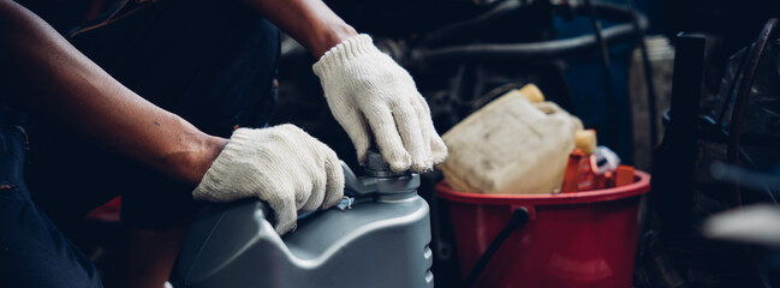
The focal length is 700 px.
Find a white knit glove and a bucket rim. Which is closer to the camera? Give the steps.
White knit glove: at (275, 173), depth ≈ 64.2 cm
Bucket rim: at (549, 199), depth ≈ 99.5 cm
Depths: 64.2 < 99.5
Answer: white knit glove
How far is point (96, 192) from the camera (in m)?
0.88
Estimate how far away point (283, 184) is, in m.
0.64
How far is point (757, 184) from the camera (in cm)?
85.2
